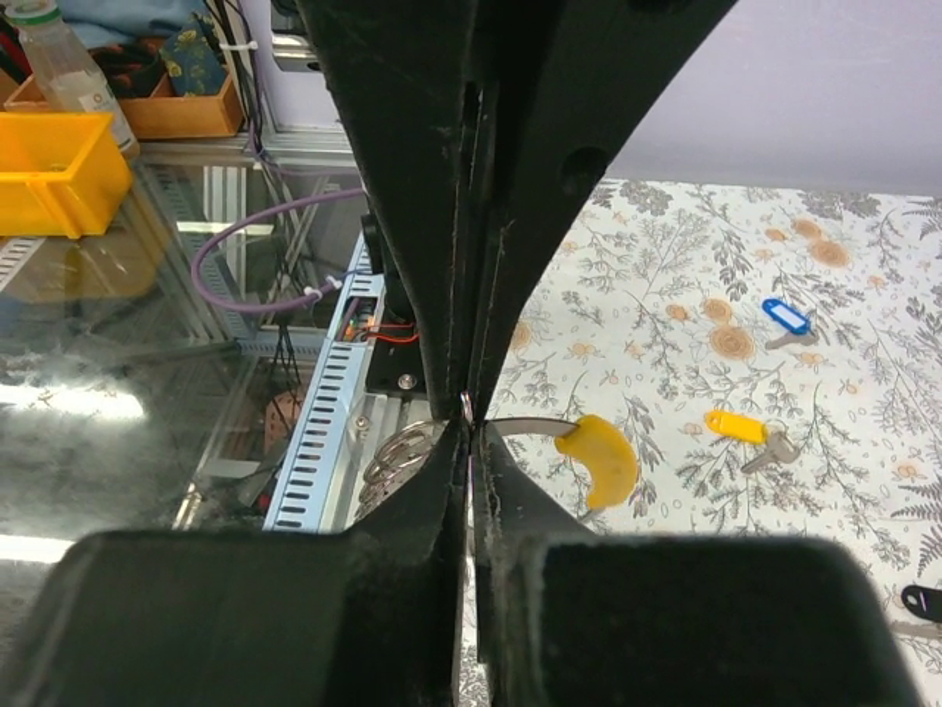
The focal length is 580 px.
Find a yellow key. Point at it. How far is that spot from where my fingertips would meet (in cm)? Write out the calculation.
Where the fingertips would meet: pixel (473, 432), depth ≈ 14.9 cm
Yellow key: pixel (724, 423), depth ≈ 46.4 cm
Ahead = object depth - fingertip depth = 46.4 - 14.9 = 31.5 cm
Right of the fingertips ≈ 20.2 cm
Down from the fingertips ≈ 3.3 cm
Distance = sqrt(ahead^2 + right^2 + down^2) = sqrt(31.5^2 + 20.2^2 + 3.3^2) = 37.6 cm
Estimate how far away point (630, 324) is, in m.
0.53
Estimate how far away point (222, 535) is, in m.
0.04
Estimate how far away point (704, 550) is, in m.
0.03
